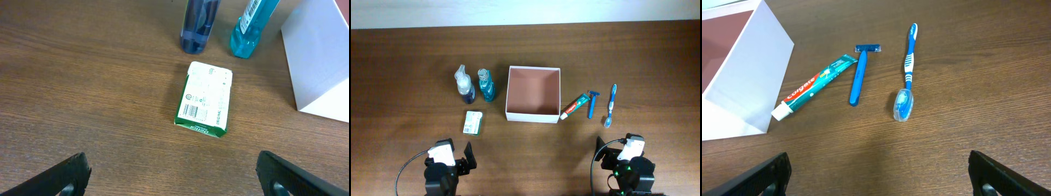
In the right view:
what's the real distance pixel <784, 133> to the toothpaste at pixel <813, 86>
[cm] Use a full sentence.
The toothpaste at pixel <813, 86> lies at a distance from pixel <784, 133> of about 7.6 centimetres.
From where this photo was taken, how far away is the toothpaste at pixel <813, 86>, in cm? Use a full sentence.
The distance between the lens and the toothpaste at pixel <813, 86> is 25.5 centimetres.
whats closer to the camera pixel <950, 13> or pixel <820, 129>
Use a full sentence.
Measured from the camera, the closer of pixel <950, 13> and pixel <820, 129> is pixel <820, 129>.
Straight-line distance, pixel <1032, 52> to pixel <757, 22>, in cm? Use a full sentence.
Pixel <1032, 52> and pixel <757, 22> are 38.7 centimetres apart.
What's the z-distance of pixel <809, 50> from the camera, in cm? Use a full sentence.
The scene depth at pixel <809, 50> is 33.0 centimetres.
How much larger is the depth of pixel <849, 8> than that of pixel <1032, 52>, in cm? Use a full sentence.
With pixel <1032, 52> set to zero depth, pixel <849, 8> sits at 15.0 centimetres.
